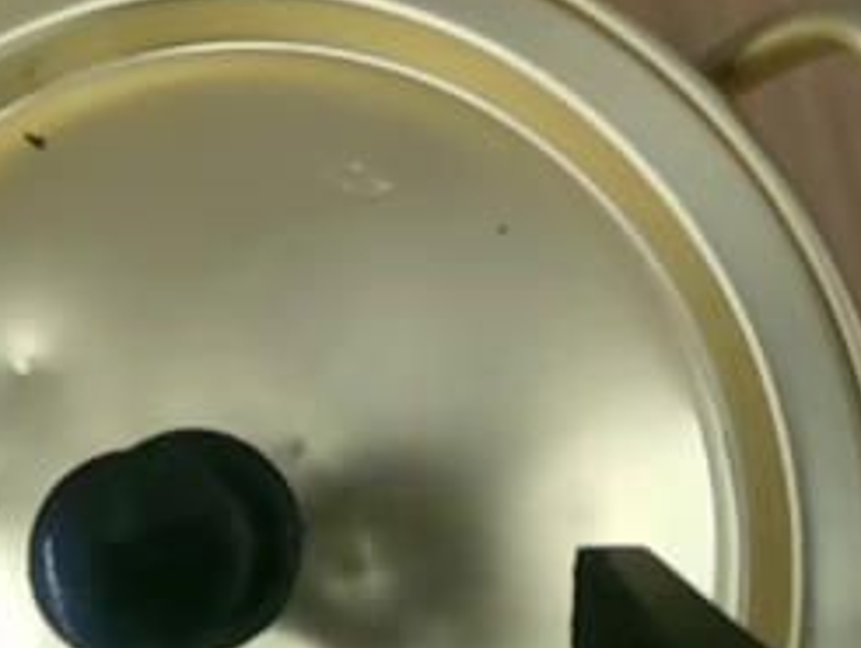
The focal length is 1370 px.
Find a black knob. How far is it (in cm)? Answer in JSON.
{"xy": [173, 548], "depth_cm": 14.7}
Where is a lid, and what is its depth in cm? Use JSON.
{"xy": [302, 474], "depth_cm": 17.1}
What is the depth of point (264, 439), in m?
0.173
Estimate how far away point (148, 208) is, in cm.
18.0
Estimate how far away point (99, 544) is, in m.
0.145
